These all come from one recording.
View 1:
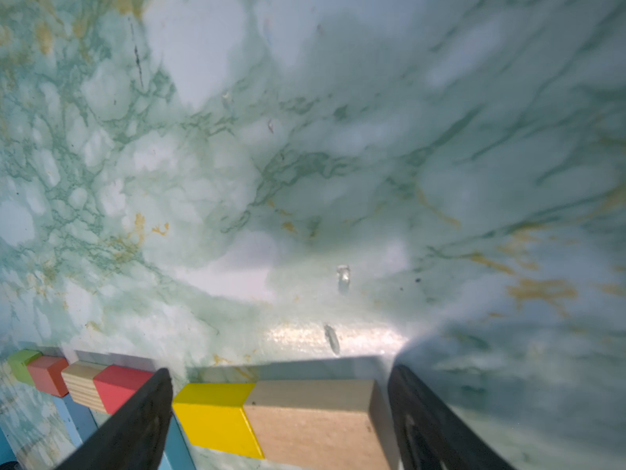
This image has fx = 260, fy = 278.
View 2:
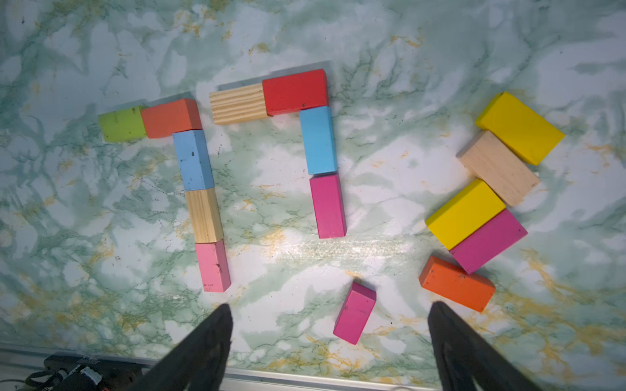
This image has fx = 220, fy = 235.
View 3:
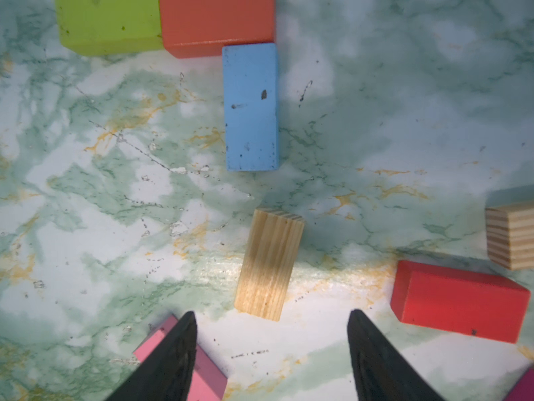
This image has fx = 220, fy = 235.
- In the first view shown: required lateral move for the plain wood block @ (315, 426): Right
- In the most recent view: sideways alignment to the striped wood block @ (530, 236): 13.4 centimeters right
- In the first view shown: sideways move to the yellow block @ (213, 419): 3.1 centimeters left
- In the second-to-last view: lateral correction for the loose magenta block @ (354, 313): 3.1 centimeters right
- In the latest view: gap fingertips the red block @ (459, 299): 10.7 centimeters
